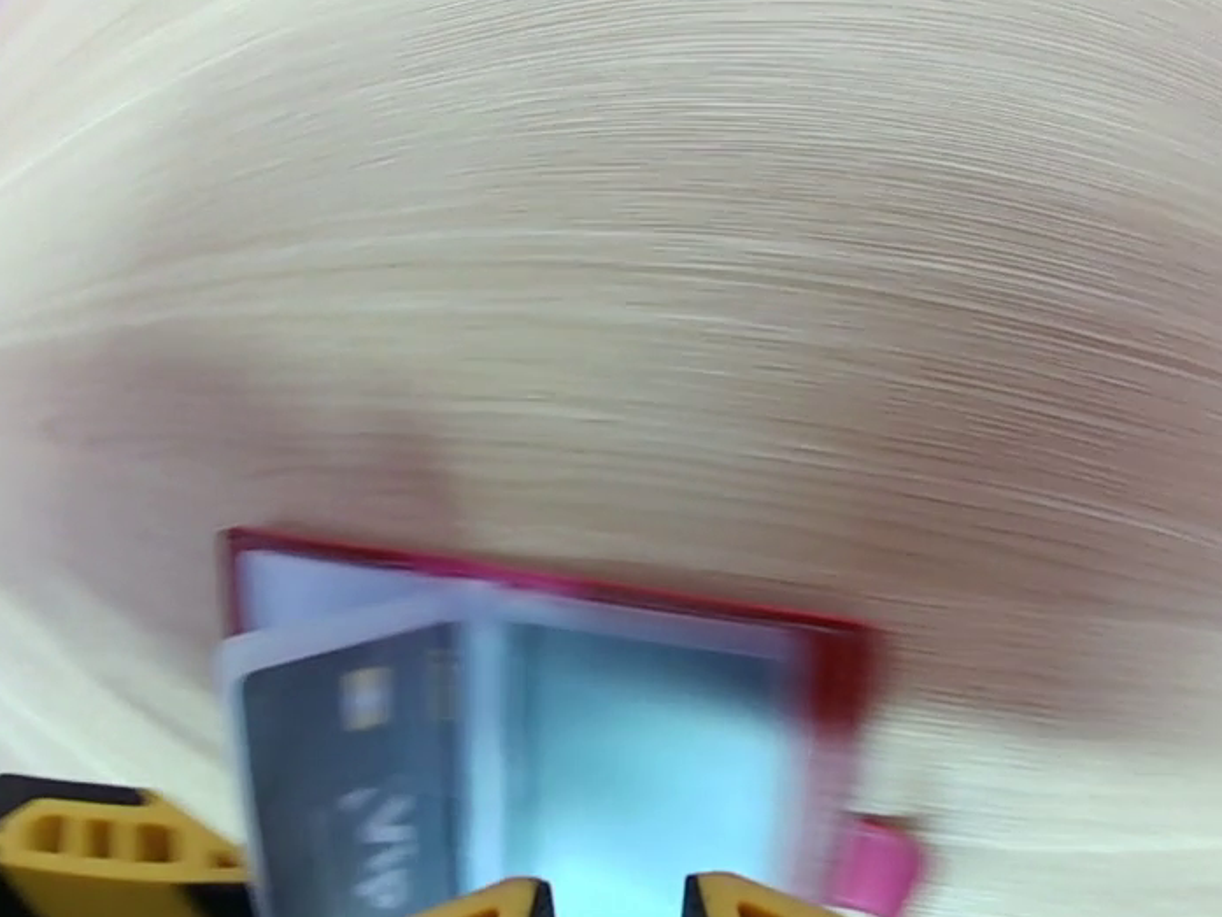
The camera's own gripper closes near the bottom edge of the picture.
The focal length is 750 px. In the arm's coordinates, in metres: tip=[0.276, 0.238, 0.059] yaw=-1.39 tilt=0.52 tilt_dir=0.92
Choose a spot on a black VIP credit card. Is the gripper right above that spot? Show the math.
Black VIP credit card: pixel (348, 730)
Going straight down, the gripper lands at: (713, 778)
Error right in the image ≈ -0.059 m
Error up in the image ≈ 0.013 m
Image right, in the arm's axes = (cos(yaw), sin(yaw)) = (cos(-1.39), sin(-1.39)) = (0.180, -0.984)
Image up, in the arm's axes = (-sin(yaw), cos(yaw)) = (0.984, 0.180)
Move = error right · image right + error up · image up = -0.059 · (0.180, -0.984) + 0.013 · (0.984, 0.180) = (0.002, 0.060) m
New position = tip + move = (0.276, 0.238) + (0.002, 0.060) = (0.278, 0.298) m
Distance to move = √(0.002² + 0.060²) = 0.060 m
Lined up (within 0.02 m)? 0.060 ≥ 0.02, so no
